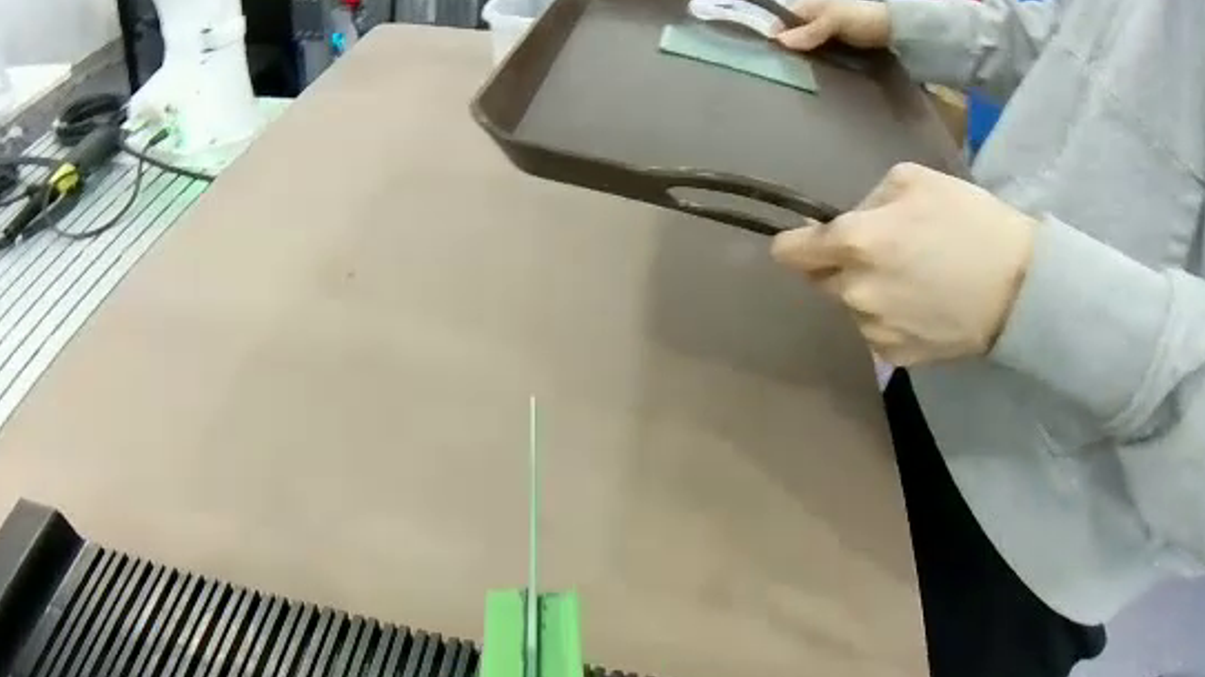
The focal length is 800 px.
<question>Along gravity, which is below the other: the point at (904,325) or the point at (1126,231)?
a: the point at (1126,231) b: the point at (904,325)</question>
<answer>b</answer>
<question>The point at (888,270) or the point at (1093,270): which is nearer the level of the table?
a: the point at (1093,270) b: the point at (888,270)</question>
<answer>b</answer>
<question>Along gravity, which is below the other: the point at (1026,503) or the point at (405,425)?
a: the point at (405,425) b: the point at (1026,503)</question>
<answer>a</answer>
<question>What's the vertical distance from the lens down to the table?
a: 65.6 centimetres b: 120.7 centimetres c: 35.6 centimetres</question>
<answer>c</answer>
